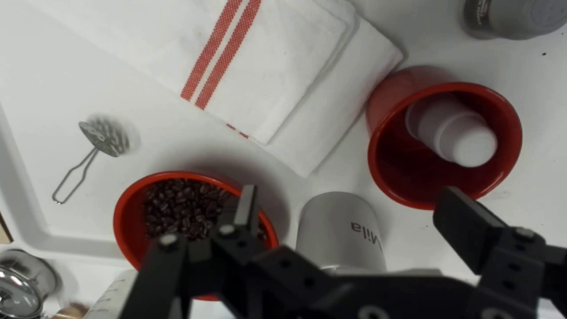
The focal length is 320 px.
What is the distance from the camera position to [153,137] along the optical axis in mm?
327

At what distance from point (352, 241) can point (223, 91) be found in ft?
0.555

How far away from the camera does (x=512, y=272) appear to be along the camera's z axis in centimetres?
8.9

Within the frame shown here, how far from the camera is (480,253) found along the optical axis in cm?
12.4

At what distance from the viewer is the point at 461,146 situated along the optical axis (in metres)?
0.212

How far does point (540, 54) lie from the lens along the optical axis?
0.818 feet

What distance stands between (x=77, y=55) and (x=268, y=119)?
183 mm

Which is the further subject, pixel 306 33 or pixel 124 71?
pixel 124 71

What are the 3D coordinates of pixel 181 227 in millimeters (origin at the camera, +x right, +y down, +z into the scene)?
(-111, 75, 356)

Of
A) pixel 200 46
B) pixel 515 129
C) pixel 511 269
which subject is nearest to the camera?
pixel 511 269

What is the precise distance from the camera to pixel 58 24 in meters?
0.283

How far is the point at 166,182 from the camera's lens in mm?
321

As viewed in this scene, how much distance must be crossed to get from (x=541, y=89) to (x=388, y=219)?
17.1 cm

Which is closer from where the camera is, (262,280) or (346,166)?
(262,280)

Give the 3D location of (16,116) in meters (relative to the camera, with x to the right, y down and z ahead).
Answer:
(-0.274, -0.044, 0.334)

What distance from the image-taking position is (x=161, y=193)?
0.324m

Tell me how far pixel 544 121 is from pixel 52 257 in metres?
0.539

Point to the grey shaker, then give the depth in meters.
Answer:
(513,18), 0.185 meters
